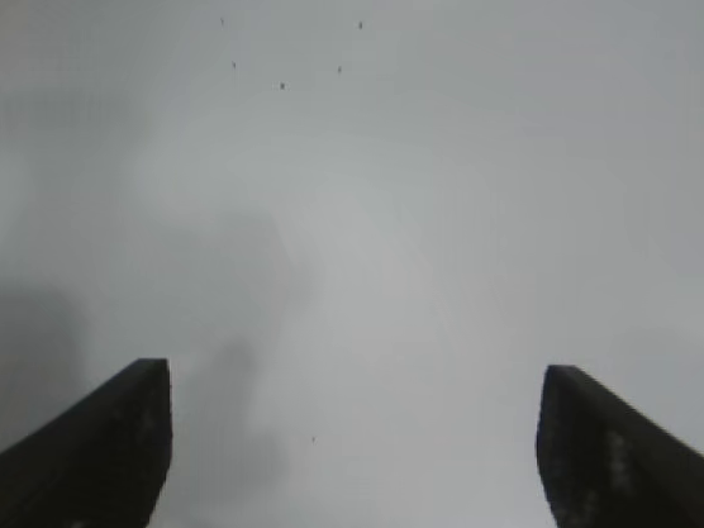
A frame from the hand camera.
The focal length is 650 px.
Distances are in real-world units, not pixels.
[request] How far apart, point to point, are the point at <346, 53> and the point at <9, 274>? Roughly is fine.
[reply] Estimated: 22 centimeters.
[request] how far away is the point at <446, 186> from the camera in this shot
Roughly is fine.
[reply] Its depth is about 36 centimeters.
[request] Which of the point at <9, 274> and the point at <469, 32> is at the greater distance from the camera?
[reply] The point at <469, 32> is more distant.
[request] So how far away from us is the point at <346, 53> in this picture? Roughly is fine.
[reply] It's about 39 centimeters away.
